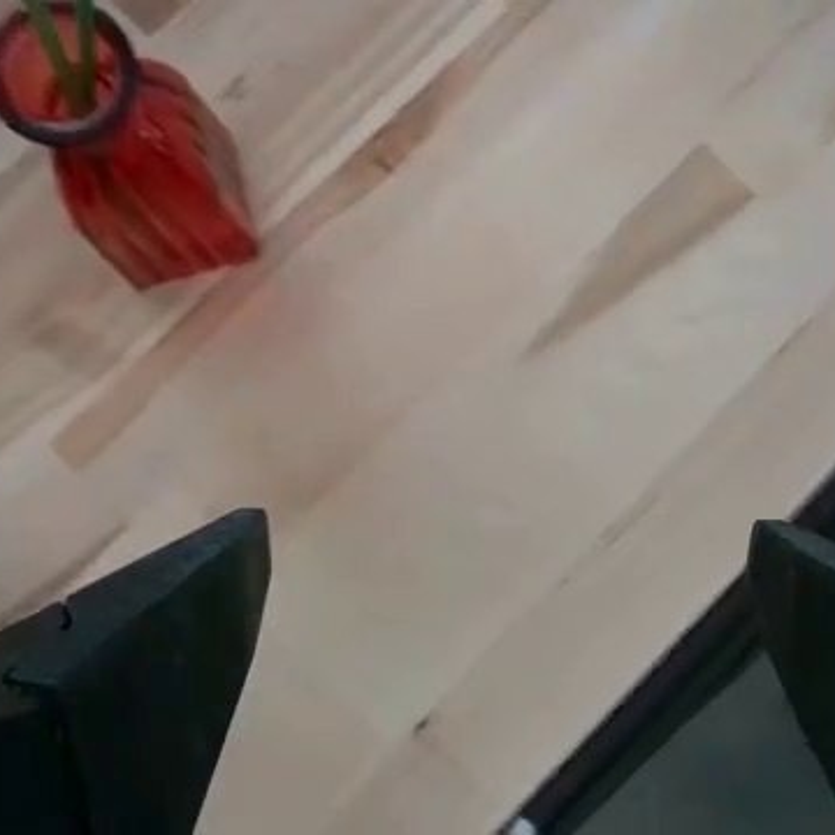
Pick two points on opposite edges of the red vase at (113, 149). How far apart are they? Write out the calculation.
Real span: about 5.0 cm
Edge pixels: (58, 188), (193, 93)
Span in the image = sqrt((193 - 58)^2 + (188 - 93)^2) = 165 px
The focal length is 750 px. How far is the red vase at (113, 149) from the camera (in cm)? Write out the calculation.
Depth = focal length * real span / span in the image = 750 * 5.0 / 165 = 22.7 cm
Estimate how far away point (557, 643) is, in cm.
29.7
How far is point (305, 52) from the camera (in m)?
0.298
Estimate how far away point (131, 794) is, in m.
0.069
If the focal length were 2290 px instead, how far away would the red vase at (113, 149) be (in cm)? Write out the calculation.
Depth = focal length * real span / span in the image = 2290 * 5.0 / 165 = 69.4 cm
